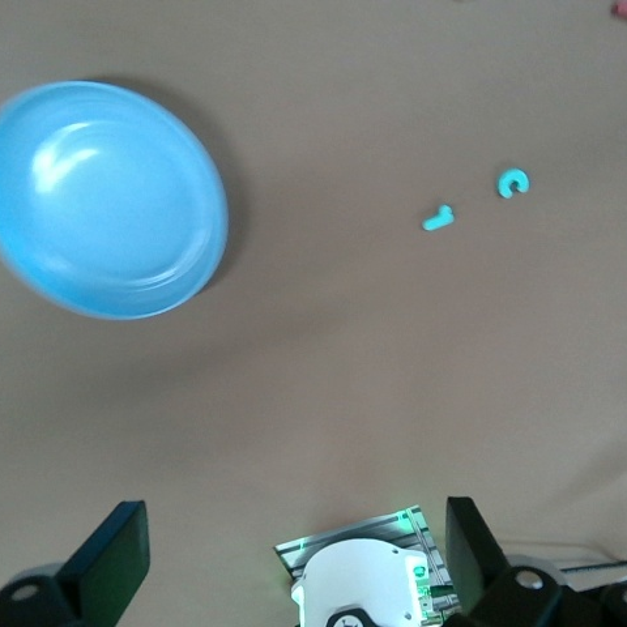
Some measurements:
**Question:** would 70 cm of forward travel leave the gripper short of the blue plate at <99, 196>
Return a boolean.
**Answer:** false

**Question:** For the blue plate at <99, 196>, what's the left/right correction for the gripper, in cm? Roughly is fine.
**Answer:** left: 19

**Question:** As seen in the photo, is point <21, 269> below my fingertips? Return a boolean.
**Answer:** false

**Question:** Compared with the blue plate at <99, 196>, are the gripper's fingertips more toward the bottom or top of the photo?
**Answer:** bottom

